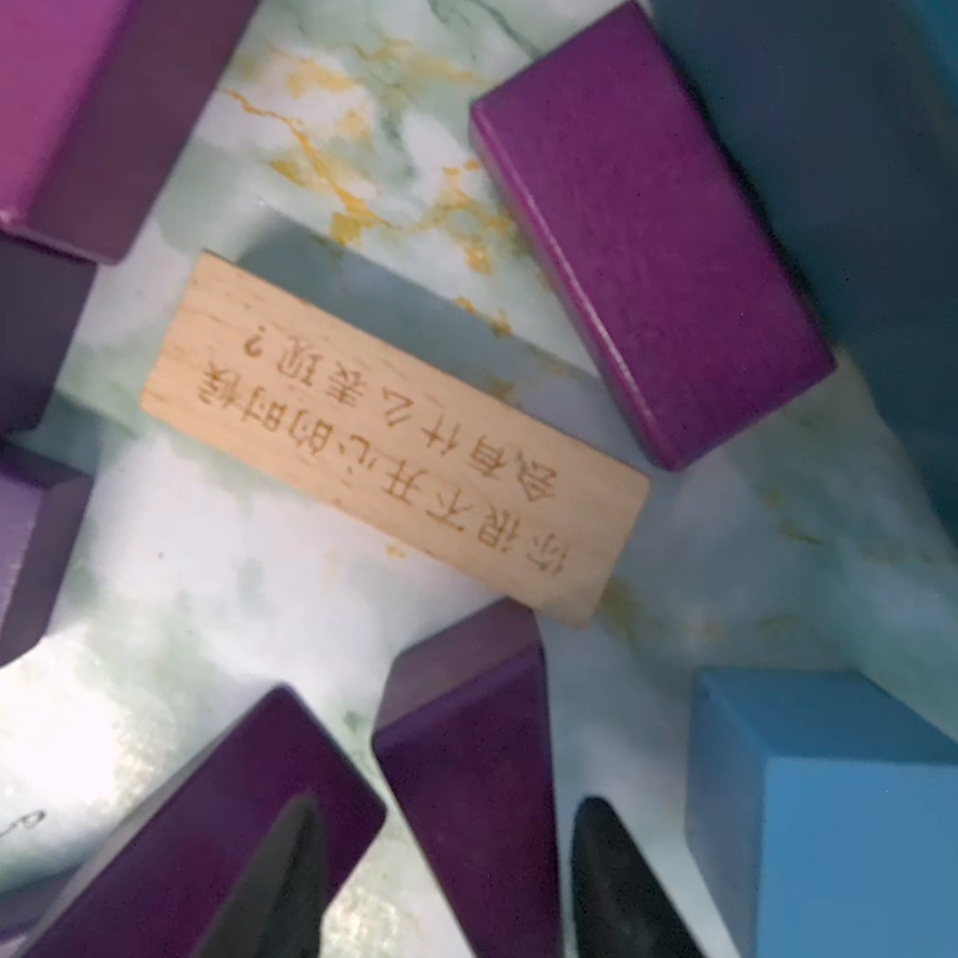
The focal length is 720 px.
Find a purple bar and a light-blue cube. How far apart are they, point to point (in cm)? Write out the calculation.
Purple bar: pixel (592, 135), depth ≈ 10.8 cm
Light-blue cube: pixel (837, 795), depth ≈ 9.6 cm
Gap across the image ≈ 9.1 cm
Depth gap = 10.8 - 9.6 = 1.2 cm
Distance = √(gap across the image² + depth gap²) = √(9.1² + 1.2²) = 9.2 cm
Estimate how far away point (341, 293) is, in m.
0.123
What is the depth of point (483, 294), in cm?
12.3
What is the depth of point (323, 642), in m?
0.125
